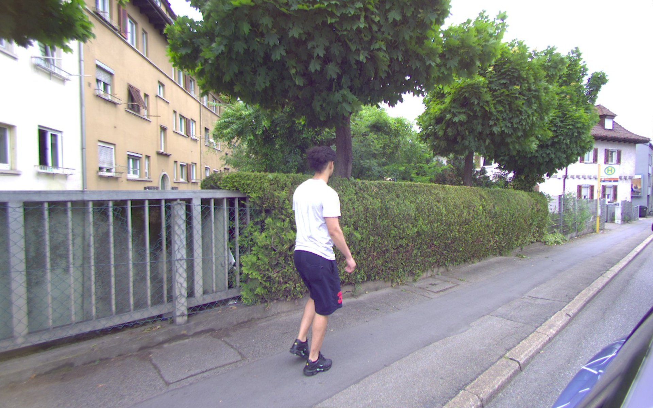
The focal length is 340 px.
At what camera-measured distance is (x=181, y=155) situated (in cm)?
2148

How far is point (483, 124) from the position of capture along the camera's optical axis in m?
6.94

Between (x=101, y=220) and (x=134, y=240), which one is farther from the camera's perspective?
(x=134, y=240)

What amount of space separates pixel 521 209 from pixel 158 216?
8.60 metres

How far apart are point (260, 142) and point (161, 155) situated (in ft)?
26.9

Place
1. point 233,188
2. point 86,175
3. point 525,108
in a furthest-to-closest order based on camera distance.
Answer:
point 86,175
point 525,108
point 233,188

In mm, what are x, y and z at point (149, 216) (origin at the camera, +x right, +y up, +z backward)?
(-1535, -137, -3006)

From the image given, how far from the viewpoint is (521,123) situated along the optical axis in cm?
691

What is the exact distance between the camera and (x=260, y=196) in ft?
12.0

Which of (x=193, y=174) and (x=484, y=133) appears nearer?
(x=484, y=133)

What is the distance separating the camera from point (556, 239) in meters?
11.5

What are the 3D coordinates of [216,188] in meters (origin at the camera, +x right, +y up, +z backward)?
(-1.07, 0.12, -3.42)

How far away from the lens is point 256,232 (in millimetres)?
3668

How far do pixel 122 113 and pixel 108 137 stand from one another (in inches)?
60.7

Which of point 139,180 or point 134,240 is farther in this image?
point 139,180

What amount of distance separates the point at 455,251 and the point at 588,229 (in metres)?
13.2

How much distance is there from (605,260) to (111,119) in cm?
1715

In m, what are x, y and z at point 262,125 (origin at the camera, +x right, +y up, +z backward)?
(-2.06, 2.44, -11.56)

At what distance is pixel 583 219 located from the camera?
14.8 metres

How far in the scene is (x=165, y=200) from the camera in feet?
10.1

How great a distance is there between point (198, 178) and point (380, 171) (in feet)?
50.7

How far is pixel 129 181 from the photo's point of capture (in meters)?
15.1

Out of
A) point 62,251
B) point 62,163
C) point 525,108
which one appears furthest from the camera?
point 62,163
